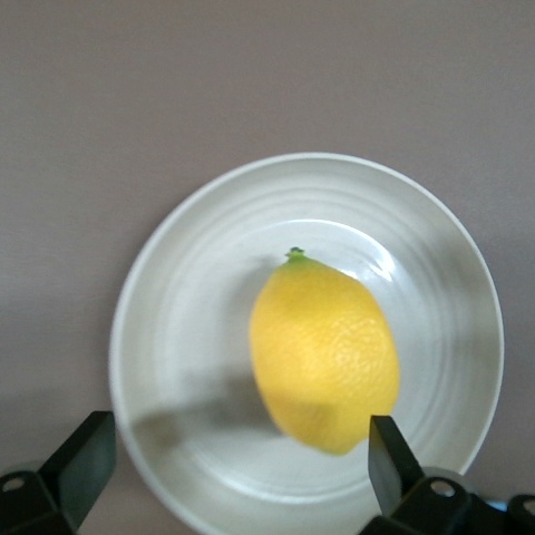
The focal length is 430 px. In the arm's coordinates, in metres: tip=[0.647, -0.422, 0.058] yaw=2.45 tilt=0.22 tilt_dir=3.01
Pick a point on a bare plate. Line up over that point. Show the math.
Bare plate: at (201, 437)
Going straight down, the gripper lands at: (229, 400)
Gap right in the image ≈ -0.014 m
Gap up in the image ≈ -0.017 m
Image right, in the arm's axes = (cos(yaw), sin(yaw)) = (cos(2.45), sin(2.45)) = (-0.770, 0.638)
Image up, in the arm's axes = (-sin(yaw), cos(yaw)) = (-0.638, -0.770)
Move = gap right * image right + gap up * image up = -0.014 * (-0.770, 0.638) + (-0.017) * (-0.638, -0.770) = (0.022, 0.004) m
Goal = tip + move = (0.647, -0.422) + (0.022, 0.004) = (0.669, -0.418) m
Length of the move = sqrt(0.022^2 + 0.004^2) = 0.022 m
Lined up to begin with (within 0.02 m)? 0.022 >= 0.02, so no
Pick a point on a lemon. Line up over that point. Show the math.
Lemon: at (324, 357)
Going straight down, the gripper lands at: (229, 400)
Gap right in the image ≈ 0.033 m
Gap up in the image ≈ 0.027 m
Image right, in the arm's axes = (cos(yaw), sin(yaw)) = (cos(2.45), sin(2.45)) = (-0.770, 0.638)
Image up, in the arm's axes = (-sin(yaw), cos(yaw)) = (-0.638, -0.770)
Move = gap right * image right + gap up * image up = 0.033 * (-0.770, 0.638) + 0.027 * (-0.638, -0.770) = (-0.043, 0.000) m
Goal = tip + move = (0.647, -0.422) + (-0.043, 0.000) = (0.604, -0.422) m
Length of the move = sqrt((-0.043)^2 + 0.000^2) = 0.043 m
Lined up to begin with (within 0.02 m)? 0.043 >= 0.02, so no
